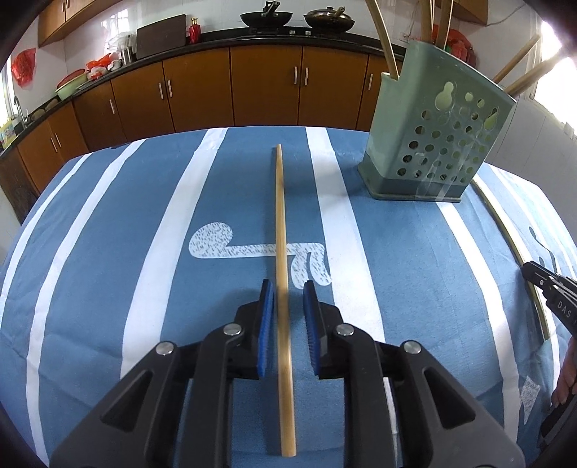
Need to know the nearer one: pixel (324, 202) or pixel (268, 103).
pixel (324, 202)
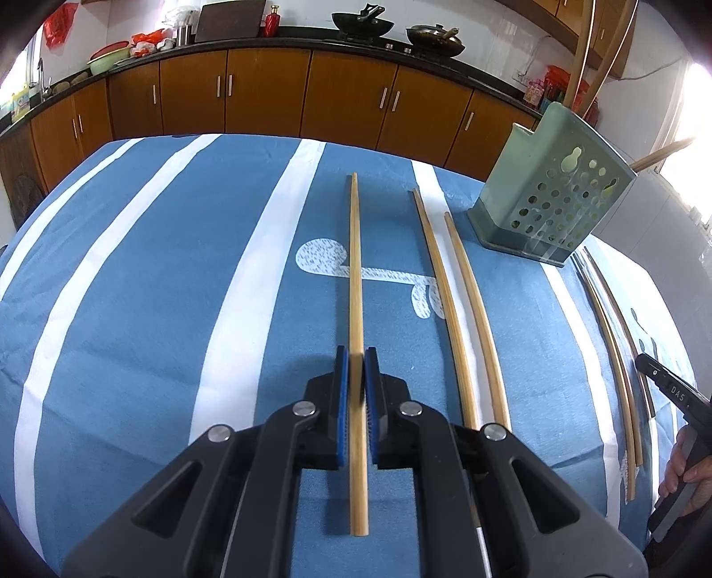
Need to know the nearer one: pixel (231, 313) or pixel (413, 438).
pixel (413, 438)
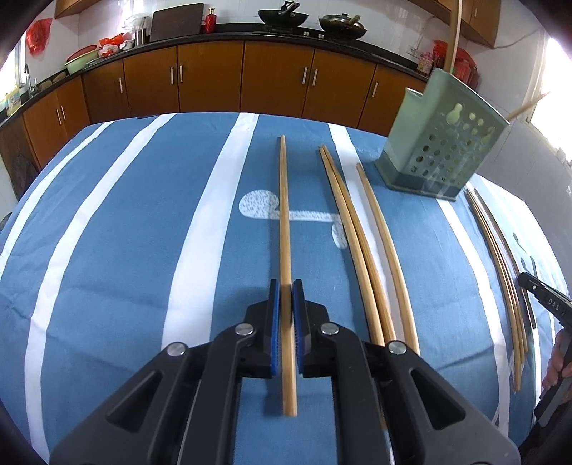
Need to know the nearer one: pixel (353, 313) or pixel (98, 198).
pixel (353, 313)
